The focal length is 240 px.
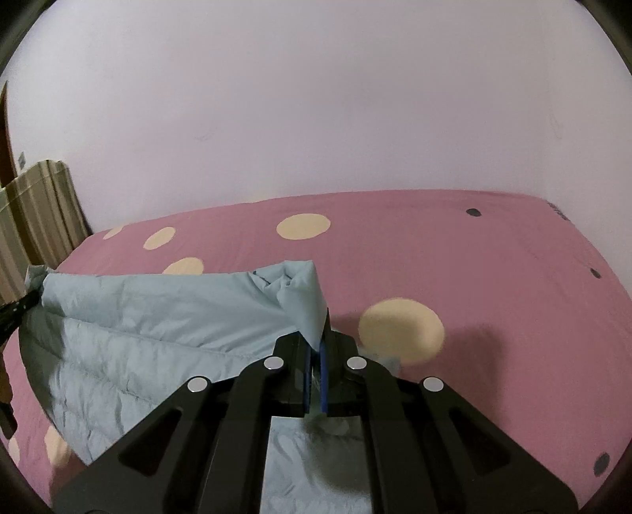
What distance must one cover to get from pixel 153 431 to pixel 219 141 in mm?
645

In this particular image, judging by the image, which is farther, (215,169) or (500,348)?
(215,169)

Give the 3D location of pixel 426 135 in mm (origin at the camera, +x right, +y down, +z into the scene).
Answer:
(263, -285, 488)

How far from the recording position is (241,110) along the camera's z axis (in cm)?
49.6

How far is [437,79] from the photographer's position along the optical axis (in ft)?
1.31

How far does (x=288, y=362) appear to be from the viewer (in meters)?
0.09

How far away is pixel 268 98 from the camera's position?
476 millimetres

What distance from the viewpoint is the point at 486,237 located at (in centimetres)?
35.3

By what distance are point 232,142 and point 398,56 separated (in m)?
0.46

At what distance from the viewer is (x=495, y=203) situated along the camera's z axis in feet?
1.44

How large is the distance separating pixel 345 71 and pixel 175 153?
19.72 inches

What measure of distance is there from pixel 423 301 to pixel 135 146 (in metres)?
0.85

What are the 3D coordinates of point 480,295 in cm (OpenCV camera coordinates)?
(21.5, 5.3, 26.3)

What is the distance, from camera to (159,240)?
51.7cm

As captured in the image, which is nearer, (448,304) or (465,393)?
(465,393)

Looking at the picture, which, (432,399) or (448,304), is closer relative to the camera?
(432,399)

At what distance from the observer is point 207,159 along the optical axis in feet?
1.90

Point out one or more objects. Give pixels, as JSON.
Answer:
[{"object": "garment", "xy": [158, 316]}]
